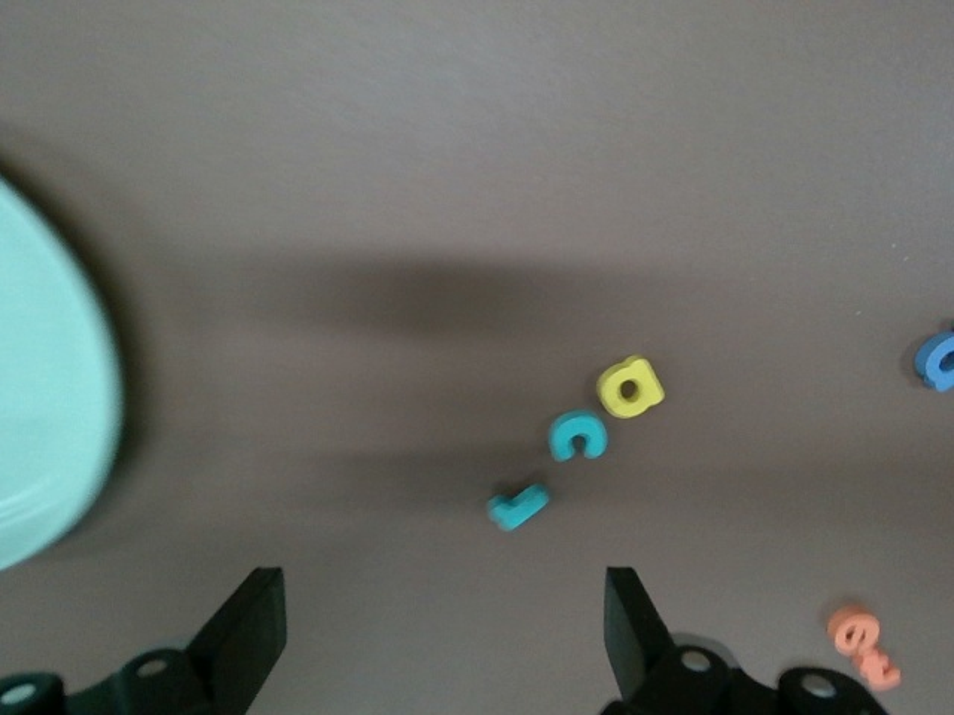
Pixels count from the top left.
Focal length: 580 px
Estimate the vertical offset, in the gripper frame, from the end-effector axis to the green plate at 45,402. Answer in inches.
1.5 up
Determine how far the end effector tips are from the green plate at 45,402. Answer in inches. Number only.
7.7
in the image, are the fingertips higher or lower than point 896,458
lower
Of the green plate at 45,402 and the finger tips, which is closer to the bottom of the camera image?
the finger tips
